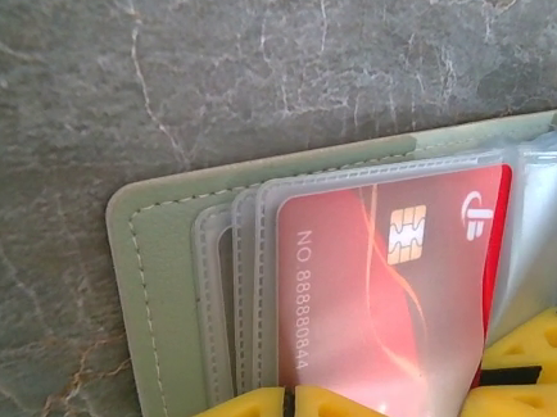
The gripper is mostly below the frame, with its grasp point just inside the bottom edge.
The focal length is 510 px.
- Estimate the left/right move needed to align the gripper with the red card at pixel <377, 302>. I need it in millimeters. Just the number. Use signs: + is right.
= 17
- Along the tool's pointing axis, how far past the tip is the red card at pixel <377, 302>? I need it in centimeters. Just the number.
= 1
